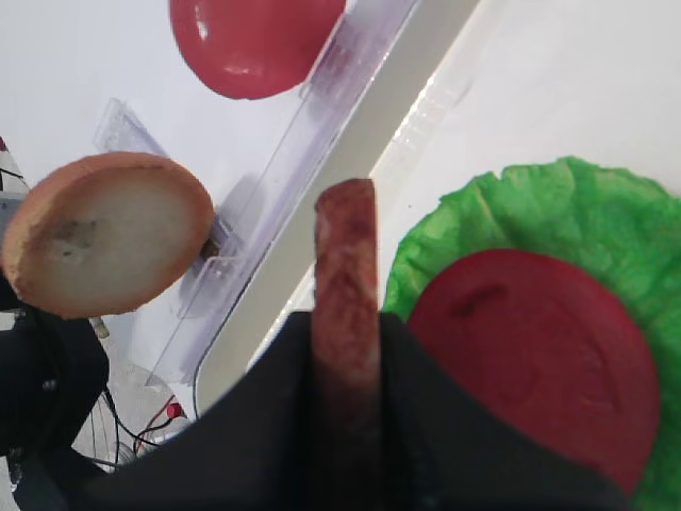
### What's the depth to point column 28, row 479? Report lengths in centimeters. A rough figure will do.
Around 41 cm

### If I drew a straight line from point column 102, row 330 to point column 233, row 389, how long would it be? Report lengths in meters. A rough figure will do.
Around 0.35 m

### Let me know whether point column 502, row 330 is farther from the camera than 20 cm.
No

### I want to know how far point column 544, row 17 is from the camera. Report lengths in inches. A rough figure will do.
Around 7 in

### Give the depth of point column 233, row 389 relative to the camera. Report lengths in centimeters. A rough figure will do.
Around 8 cm

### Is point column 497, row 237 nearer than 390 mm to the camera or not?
Yes

